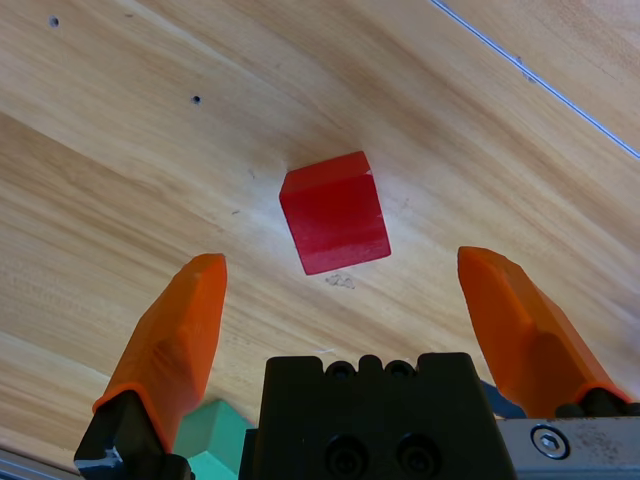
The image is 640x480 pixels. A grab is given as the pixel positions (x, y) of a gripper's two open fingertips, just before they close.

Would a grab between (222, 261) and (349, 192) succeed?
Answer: No

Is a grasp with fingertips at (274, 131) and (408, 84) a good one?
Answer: No

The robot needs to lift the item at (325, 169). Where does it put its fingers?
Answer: [[275, 218], [397, 186]]

